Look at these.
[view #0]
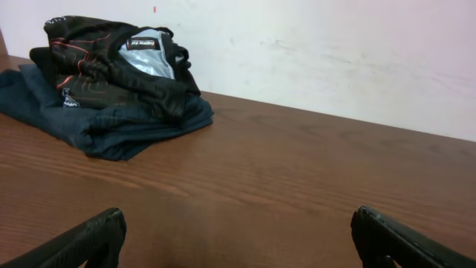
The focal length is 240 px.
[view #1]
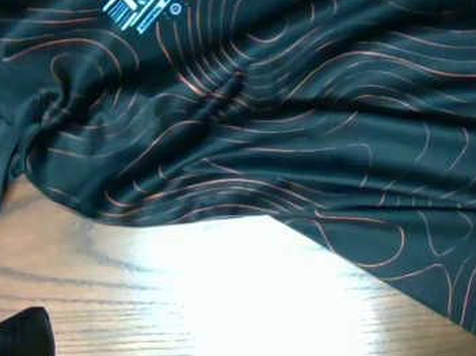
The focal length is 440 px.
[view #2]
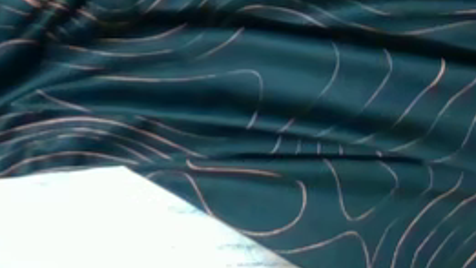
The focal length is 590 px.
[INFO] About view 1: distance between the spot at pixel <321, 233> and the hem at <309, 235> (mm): 9
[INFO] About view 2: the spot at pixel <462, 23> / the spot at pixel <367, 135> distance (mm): 68
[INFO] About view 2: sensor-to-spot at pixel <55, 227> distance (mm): 302
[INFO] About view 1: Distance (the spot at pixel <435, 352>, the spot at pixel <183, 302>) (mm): 185
